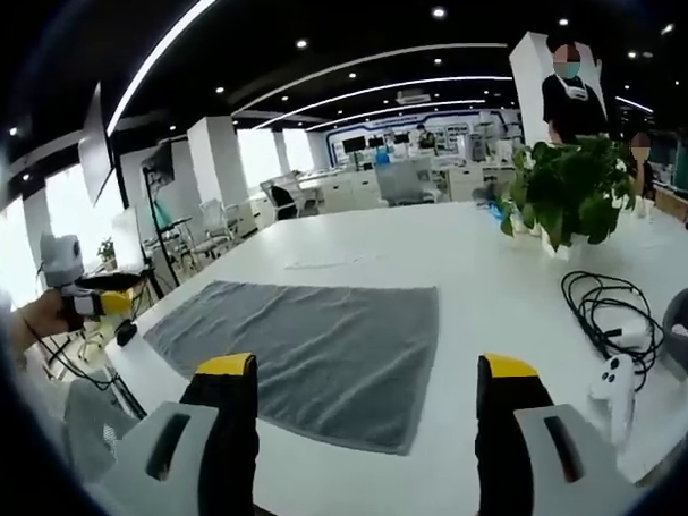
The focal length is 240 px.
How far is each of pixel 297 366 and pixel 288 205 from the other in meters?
2.521

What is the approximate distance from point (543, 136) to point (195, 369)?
3612 mm

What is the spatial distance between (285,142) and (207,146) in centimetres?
237.1

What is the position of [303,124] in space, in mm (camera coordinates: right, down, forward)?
(-1159, -3602, 5735)

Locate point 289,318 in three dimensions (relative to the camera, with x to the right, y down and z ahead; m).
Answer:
(-0.113, 0.124, 0.477)

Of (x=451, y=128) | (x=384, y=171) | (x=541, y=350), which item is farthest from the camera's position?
(x=451, y=128)

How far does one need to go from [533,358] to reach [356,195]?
2802 mm

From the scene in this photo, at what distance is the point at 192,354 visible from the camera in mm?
402

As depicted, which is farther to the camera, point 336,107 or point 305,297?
point 336,107

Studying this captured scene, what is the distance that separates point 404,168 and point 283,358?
2468 millimetres

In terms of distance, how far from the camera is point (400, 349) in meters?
0.341

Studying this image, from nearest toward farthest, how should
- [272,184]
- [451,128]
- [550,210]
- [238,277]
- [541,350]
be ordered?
[541,350]
[550,210]
[238,277]
[272,184]
[451,128]

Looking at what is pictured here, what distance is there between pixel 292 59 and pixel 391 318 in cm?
402.0

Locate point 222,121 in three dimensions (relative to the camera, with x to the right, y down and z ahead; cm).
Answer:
(-256.7, -276.8, 393.2)

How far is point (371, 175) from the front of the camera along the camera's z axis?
8.996 ft

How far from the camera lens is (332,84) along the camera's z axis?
4.133 meters

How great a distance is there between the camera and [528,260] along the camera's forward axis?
0.454m

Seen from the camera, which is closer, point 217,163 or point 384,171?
point 384,171

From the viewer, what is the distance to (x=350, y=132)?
579.2 cm

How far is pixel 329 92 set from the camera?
4.555 meters

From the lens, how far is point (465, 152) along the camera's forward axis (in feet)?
9.464

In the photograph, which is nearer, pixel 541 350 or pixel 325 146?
pixel 541 350

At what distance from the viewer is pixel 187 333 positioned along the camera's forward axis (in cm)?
47.2
